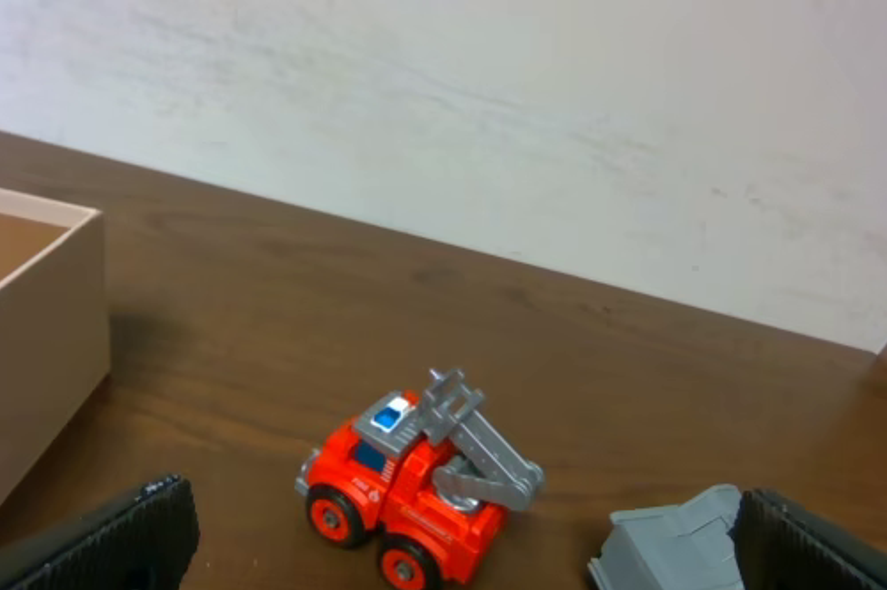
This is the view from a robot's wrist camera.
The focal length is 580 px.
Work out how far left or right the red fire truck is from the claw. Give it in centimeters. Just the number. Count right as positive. -2.0
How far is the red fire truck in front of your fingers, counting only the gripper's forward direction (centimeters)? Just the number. 12.8
